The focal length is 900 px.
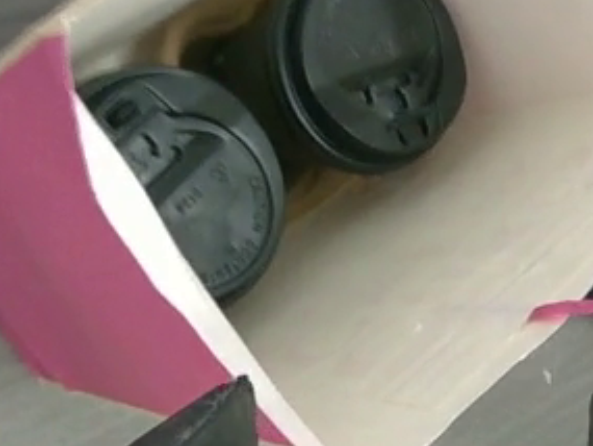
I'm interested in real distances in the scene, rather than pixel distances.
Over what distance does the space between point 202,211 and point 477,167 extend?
0.11 m

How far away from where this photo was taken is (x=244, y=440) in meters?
0.14

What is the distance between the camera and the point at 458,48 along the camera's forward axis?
38.7 centimetres

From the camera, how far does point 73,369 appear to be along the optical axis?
351mm

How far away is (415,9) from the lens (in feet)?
1.24

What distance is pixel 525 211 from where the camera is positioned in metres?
0.30

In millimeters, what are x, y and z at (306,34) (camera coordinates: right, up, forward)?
(5, 71, 353)

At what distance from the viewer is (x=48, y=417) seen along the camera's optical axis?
0.42 metres

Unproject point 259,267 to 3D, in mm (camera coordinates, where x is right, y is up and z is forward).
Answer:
(-12, -16, 328)

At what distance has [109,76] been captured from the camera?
1.028 ft

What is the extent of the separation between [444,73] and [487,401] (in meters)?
0.24

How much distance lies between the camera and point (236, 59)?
38.2 centimetres

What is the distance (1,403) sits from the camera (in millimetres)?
414

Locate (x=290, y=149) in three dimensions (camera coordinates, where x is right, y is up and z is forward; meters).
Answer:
(-0.001, 0.029, 0.372)
